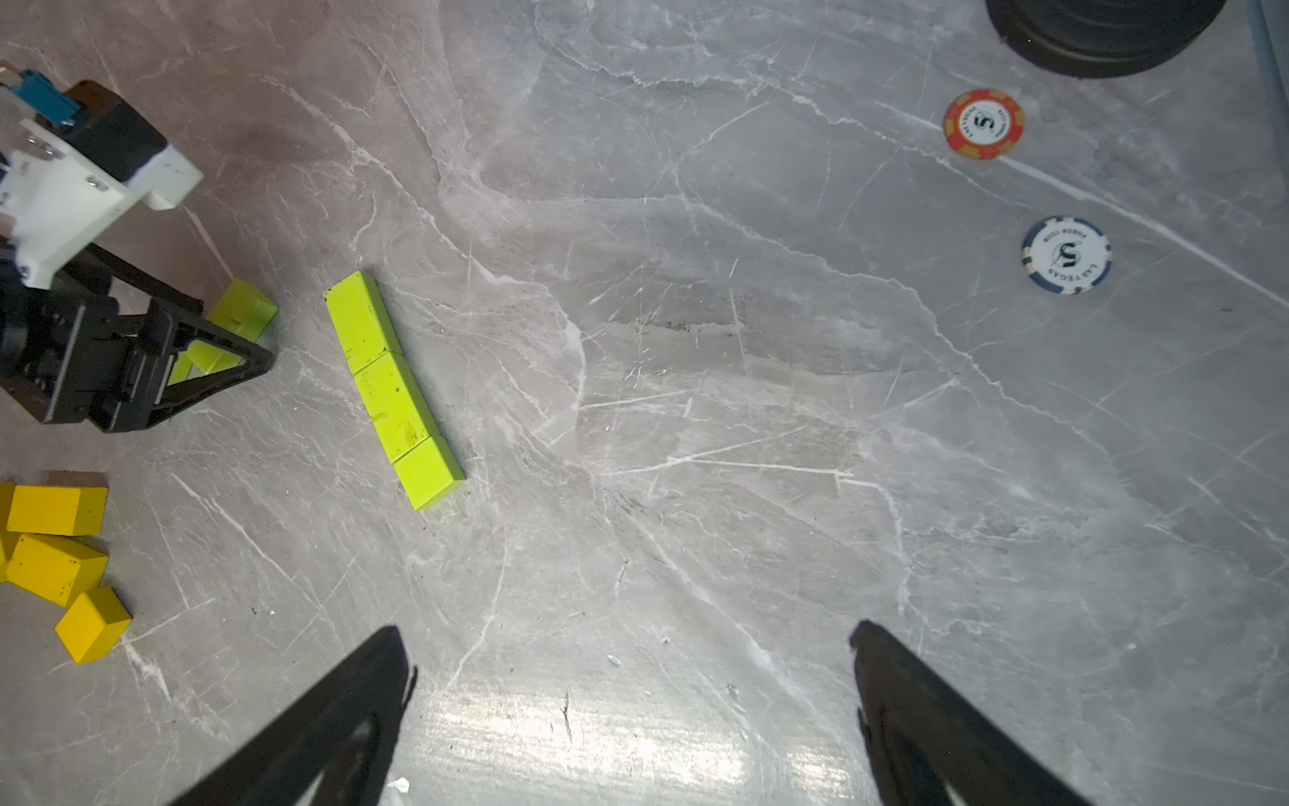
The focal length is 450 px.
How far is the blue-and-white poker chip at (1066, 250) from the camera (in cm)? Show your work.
Real size ≈ 4.1 cm
Edges: (1066, 216), (1066, 294)
Size in pixels = 294 - 216 = 78 px
Distance = focal length × real size / size in pixels = 450 × 4.1 / 78 = 23.7 cm
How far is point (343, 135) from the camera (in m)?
0.343
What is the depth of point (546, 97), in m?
0.318
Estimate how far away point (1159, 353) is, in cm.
22.9
